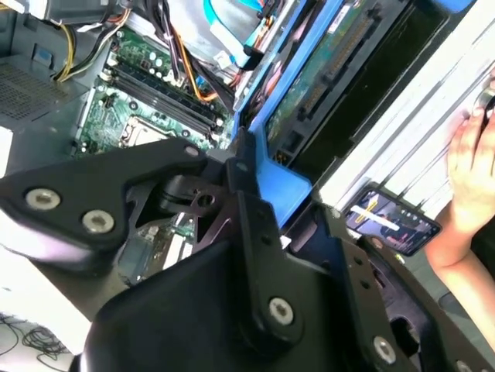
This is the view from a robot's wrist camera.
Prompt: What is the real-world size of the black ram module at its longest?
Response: About 14.0 cm.

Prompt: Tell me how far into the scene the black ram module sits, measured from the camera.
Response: About 36.6 cm.

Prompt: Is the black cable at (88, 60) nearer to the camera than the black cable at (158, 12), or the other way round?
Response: The black cable at (158, 12).

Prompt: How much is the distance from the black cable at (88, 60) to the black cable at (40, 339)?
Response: About 233.8 cm.

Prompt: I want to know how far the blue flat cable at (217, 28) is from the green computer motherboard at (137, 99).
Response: About 23.7 cm.

